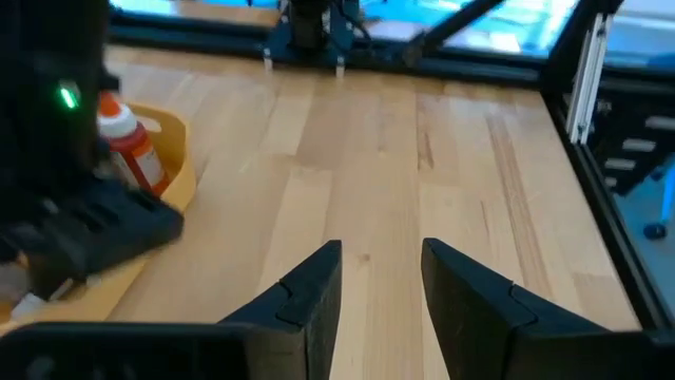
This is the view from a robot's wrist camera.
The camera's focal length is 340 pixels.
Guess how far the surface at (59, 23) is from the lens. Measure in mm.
151 mm
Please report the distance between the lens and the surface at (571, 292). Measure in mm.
306 mm
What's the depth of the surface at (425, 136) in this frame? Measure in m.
0.429 m
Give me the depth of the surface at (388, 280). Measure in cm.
30.4 cm
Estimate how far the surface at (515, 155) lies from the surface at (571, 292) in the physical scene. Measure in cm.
17.6 cm
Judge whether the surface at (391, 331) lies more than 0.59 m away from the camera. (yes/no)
no
